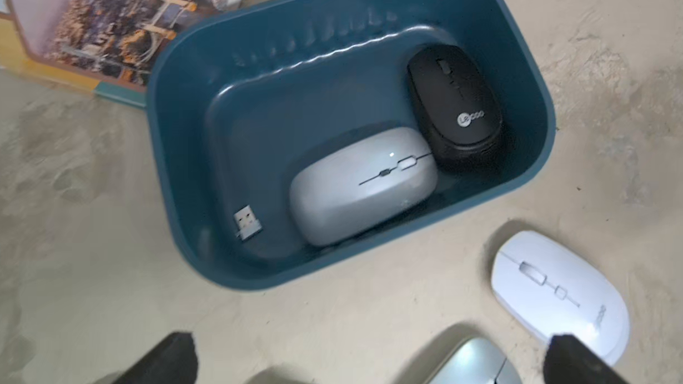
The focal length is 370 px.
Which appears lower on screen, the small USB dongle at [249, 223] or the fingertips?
In the camera image, the fingertips appear lower than the small USB dongle at [249, 223].
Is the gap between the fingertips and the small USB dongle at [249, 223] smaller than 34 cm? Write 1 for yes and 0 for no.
1
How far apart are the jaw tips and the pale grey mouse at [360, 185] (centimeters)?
Something like 16 cm.
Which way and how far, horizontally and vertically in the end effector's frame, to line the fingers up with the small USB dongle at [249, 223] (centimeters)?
Shift 9 cm left and 8 cm down.
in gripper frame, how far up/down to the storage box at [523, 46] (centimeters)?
Shift 3 cm up.
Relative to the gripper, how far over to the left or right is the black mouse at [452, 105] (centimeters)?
It's 6 cm right.
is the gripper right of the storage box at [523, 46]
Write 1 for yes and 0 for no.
0
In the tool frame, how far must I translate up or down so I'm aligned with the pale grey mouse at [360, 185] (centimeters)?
Go 5 cm down.
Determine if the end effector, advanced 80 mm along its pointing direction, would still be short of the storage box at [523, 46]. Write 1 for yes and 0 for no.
1
